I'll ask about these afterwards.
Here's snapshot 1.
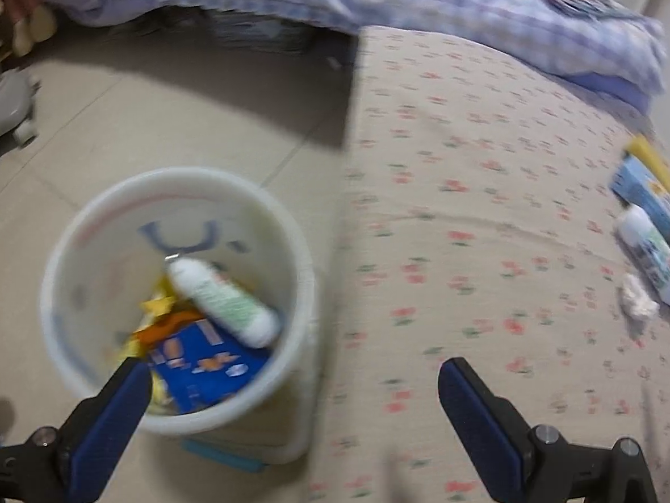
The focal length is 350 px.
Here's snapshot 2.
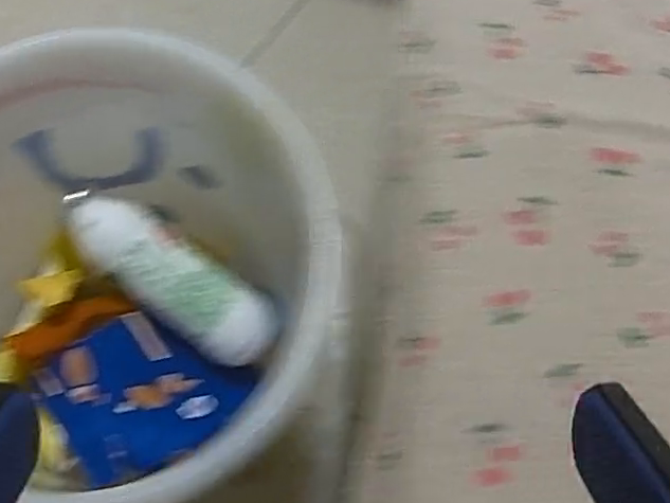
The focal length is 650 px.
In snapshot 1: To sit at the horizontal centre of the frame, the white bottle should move right.
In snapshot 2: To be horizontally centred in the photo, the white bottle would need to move right.
